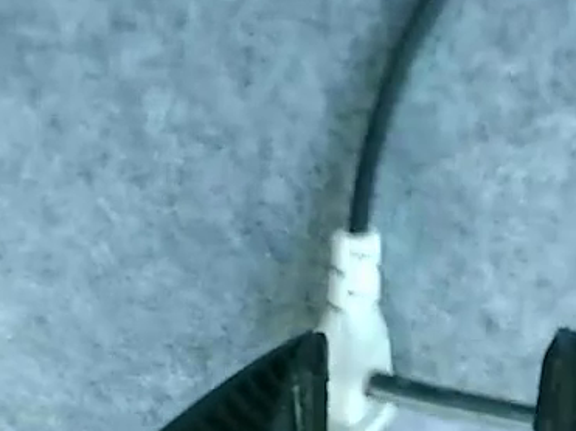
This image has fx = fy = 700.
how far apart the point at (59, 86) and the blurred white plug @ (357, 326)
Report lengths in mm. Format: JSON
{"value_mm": 68}
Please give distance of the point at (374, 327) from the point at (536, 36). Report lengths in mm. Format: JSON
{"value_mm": 61}
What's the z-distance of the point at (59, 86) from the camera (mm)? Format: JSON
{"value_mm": 128}
